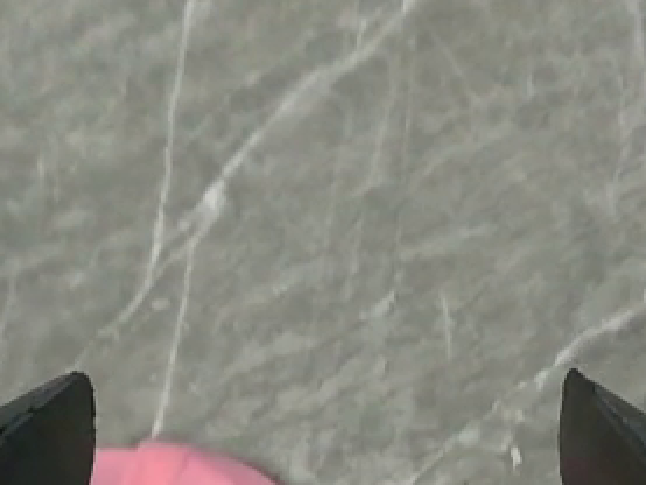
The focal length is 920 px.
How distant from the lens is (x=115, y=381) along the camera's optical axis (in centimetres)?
41.2

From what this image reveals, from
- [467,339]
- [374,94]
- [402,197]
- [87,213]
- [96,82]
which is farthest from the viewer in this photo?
[96,82]

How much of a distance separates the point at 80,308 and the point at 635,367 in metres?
0.252

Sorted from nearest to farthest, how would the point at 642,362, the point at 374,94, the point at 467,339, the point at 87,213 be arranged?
the point at 642,362, the point at 467,339, the point at 374,94, the point at 87,213

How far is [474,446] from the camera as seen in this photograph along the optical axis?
34.4 centimetres

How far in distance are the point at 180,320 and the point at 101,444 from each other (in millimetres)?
64

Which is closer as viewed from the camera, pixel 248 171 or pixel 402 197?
pixel 402 197

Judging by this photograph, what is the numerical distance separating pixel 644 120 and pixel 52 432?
1.013ft

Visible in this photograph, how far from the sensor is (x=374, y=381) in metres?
0.369

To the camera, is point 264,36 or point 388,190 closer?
point 388,190

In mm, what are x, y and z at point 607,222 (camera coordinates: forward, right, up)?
(363, 114, 8)

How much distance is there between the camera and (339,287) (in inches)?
15.43

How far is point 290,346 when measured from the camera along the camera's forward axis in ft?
1.275

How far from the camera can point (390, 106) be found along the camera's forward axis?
1.384ft

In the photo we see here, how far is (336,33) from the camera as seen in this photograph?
1.477 ft

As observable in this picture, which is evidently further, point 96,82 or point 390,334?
point 96,82

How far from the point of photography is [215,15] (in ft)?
1.582

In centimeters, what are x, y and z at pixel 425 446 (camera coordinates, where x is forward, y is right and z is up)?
(35.1, 4.0, -7.9)

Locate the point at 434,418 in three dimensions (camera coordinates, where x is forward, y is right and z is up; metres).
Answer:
(0.354, 0.044, -0.069)

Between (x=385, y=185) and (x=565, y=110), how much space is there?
8.3 centimetres

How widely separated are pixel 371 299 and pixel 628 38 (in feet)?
0.518

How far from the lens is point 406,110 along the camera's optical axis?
0.418 metres

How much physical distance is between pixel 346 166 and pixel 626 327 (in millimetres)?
144
